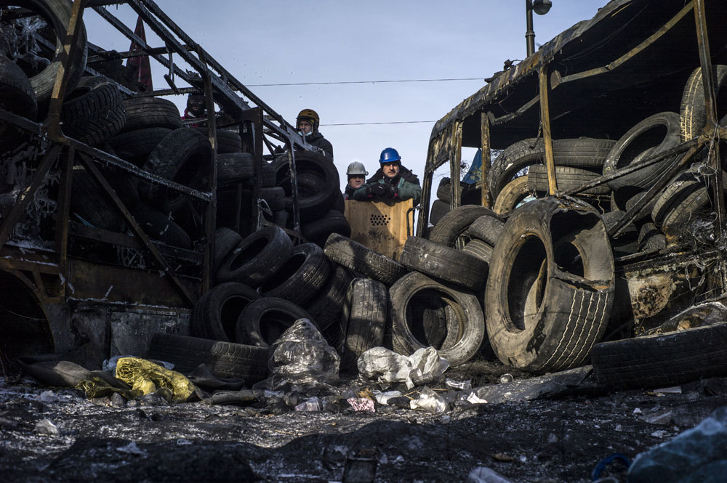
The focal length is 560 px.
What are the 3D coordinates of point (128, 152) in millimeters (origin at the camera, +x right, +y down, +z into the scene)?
(-2248, -848, 5332)

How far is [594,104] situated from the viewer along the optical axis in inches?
240

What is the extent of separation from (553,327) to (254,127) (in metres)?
5.12

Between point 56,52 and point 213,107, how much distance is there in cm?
228

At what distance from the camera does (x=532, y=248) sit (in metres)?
4.94

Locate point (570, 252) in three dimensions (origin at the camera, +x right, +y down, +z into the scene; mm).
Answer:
(1799, 95, 4852)

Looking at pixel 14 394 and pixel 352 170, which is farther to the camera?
pixel 352 170

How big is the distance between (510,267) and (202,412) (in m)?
2.91

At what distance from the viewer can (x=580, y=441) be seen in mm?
2291

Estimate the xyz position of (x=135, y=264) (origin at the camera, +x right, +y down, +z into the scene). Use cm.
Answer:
(-196, 19, 479)

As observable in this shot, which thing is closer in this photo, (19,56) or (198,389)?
(198,389)

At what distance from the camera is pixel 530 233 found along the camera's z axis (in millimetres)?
4605

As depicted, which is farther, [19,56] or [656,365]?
[19,56]

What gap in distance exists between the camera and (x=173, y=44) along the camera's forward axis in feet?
18.5

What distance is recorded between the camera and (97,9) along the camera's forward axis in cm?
577

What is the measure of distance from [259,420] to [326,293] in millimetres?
3014

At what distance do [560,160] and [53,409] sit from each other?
4781mm

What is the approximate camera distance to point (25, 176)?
383cm

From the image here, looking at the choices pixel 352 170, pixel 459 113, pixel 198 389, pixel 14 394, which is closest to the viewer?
pixel 14 394

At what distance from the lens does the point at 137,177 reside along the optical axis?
4.80 meters

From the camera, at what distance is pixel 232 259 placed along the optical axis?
20.4ft

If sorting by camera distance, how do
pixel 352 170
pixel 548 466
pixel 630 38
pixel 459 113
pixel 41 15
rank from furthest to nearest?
pixel 352 170 > pixel 459 113 > pixel 630 38 > pixel 41 15 > pixel 548 466

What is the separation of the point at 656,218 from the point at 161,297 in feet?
13.8
